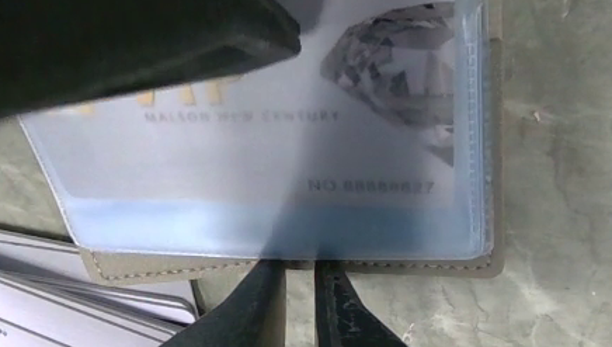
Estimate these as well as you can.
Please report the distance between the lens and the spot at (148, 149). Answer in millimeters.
The spot at (148, 149) sits about 126 millimeters away.
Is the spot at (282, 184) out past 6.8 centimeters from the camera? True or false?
true
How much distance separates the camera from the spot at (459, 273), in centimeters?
I'd estimate 14.2 centimeters.
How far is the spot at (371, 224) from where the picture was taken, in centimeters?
It's 12.2 centimeters away.
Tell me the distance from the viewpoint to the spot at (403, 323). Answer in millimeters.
Around 157 millimeters.
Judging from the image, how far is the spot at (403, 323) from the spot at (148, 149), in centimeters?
I get 8.0 centimeters.
